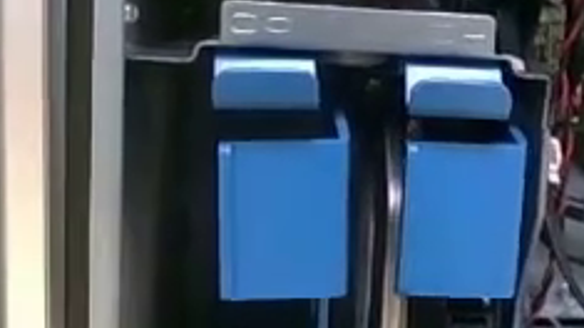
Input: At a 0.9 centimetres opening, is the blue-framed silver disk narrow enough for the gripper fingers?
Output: No
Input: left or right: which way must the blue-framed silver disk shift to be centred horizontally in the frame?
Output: Left
